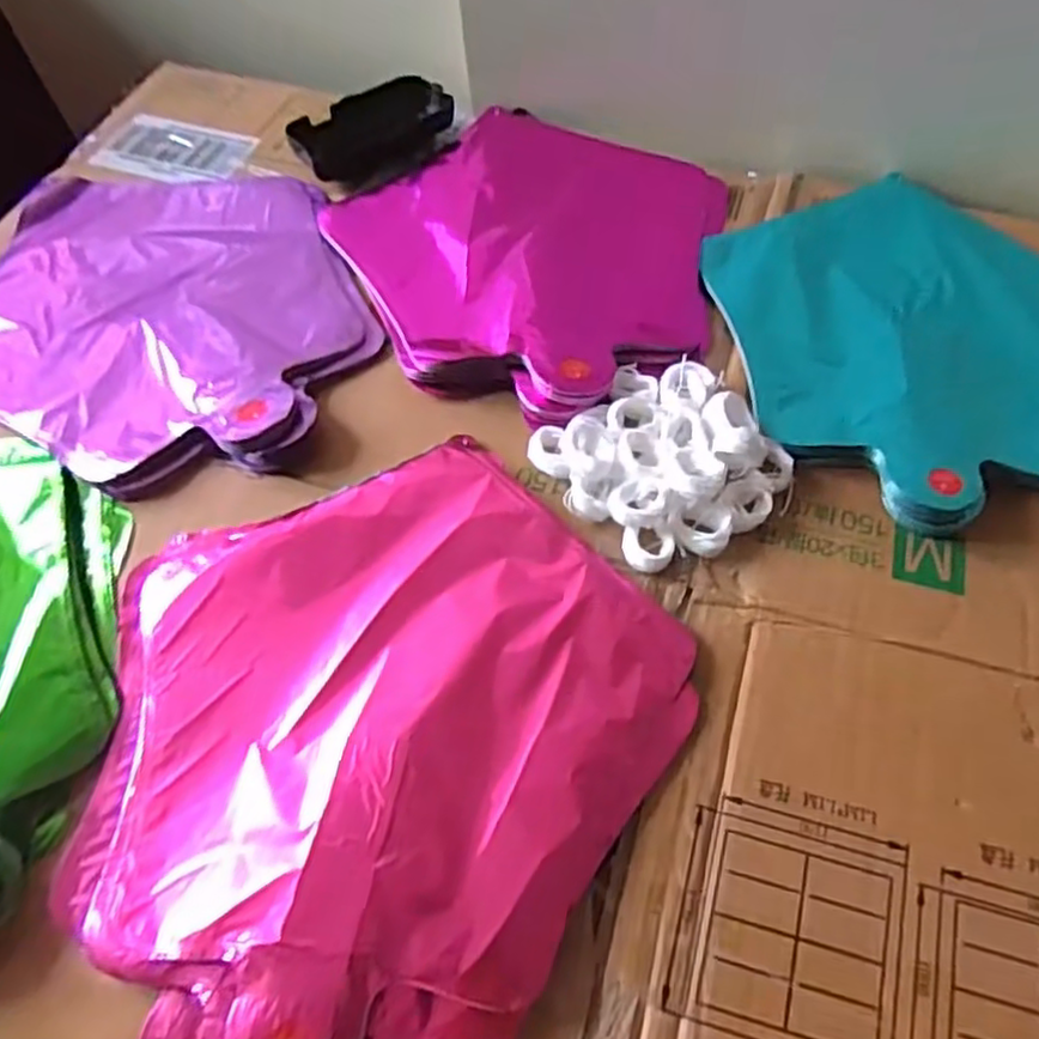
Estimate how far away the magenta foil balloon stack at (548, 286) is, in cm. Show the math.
Edge pixels: (319, 225), (726, 225)
Actual span ≈ 24.7 cm
Span in the image = 726 − 319 = 407 px
Focal length ≈ 810 px
Depth = focal length × actual span / span in the image = 810 × 24.7 / 407 = 49.2 cm
